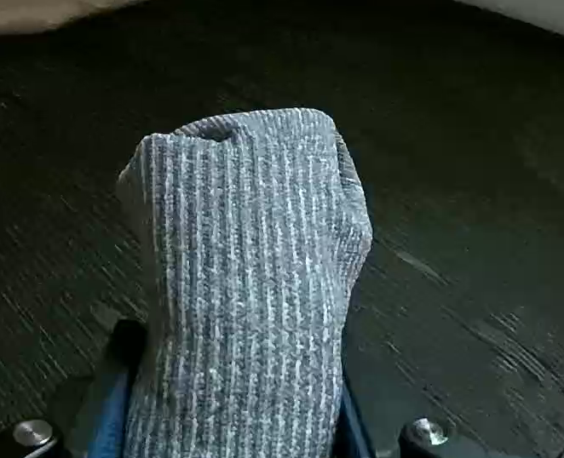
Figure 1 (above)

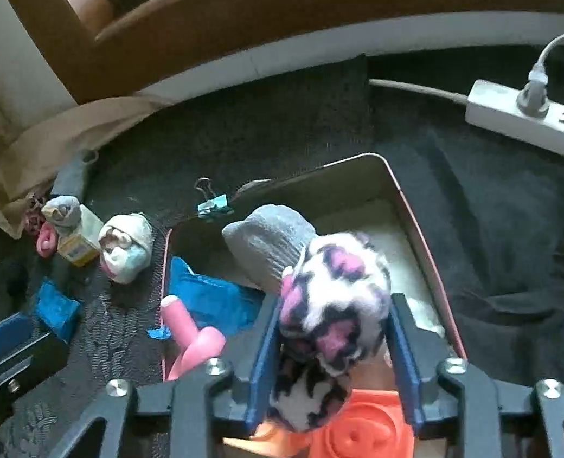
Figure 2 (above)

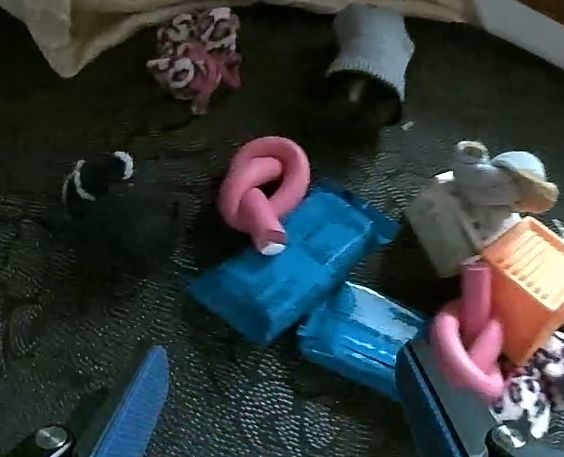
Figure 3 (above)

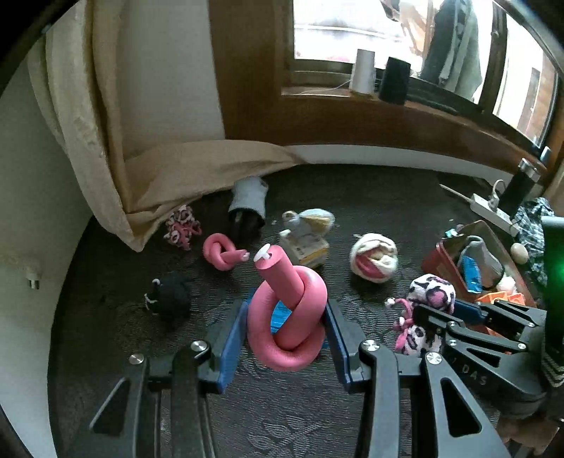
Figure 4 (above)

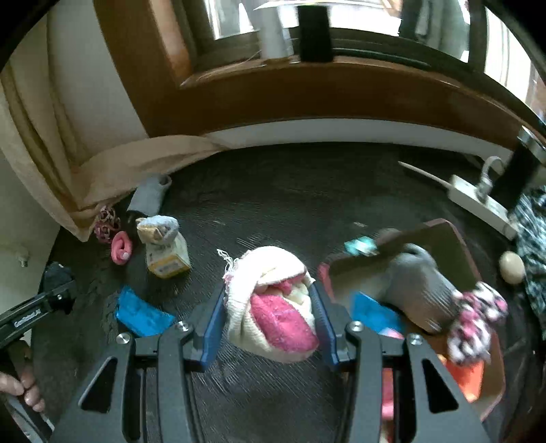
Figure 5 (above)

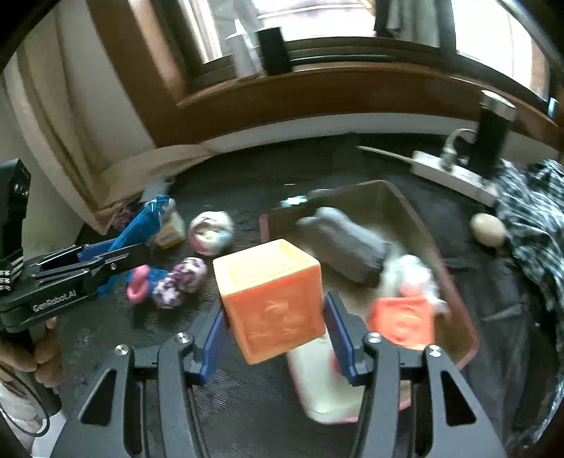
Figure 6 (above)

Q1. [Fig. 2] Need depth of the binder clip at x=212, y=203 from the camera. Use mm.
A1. About 247mm

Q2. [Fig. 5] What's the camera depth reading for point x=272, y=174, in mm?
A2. About 334mm

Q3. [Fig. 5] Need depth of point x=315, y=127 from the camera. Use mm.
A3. About 349mm

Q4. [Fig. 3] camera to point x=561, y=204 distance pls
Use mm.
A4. About 312mm

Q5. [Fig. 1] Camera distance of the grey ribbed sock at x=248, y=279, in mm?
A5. About 91mm

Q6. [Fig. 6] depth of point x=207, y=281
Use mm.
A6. About 298mm

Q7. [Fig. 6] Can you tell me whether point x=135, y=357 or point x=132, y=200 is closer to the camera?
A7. Point x=135, y=357

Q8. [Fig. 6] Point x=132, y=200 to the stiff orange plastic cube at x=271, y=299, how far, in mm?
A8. About 541mm

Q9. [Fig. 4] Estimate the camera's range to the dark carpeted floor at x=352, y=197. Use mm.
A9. About 385mm

